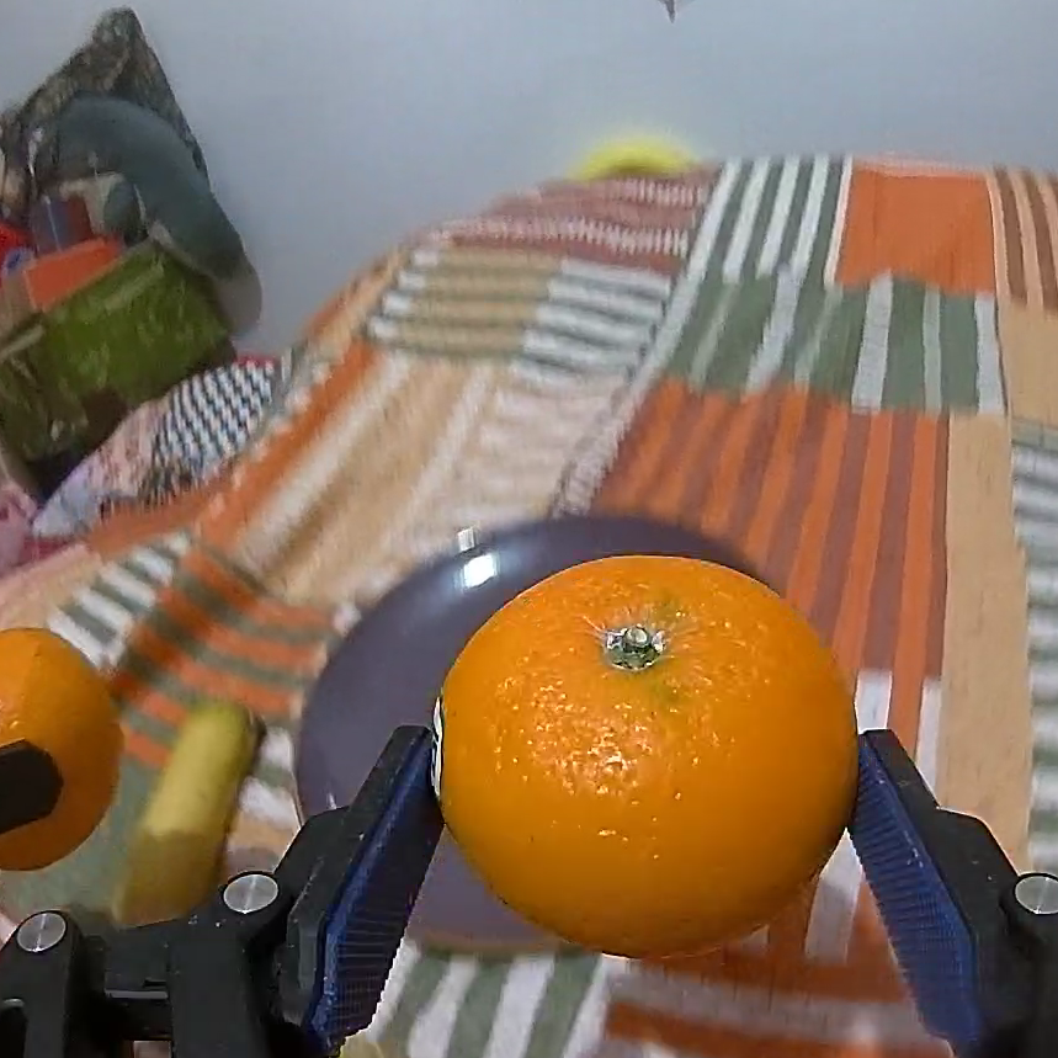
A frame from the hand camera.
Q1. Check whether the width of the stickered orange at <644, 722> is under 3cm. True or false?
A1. false

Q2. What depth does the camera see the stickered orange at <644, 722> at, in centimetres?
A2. around 9.4cm

